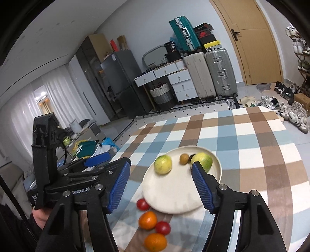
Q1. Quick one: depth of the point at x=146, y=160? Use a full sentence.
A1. From where the picture was taken, the point at x=146, y=160 is about 41.0 centimeters away.

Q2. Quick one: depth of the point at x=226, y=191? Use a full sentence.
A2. From where the picture was taken, the point at x=226, y=191 is about 7.0 centimeters away.

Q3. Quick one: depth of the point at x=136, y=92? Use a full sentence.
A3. From where the picture was taken, the point at x=136, y=92 is about 213.9 centimeters away.

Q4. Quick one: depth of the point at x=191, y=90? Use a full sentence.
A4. From where the picture was taken, the point at x=191, y=90 is about 173.3 centimeters away.

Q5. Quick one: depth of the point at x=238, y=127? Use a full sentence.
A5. From where the picture was taken, the point at x=238, y=127 is about 33.9 centimeters away.

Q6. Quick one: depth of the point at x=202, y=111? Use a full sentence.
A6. From where the picture was taken, the point at x=202, y=111 is about 150.9 centimeters away.

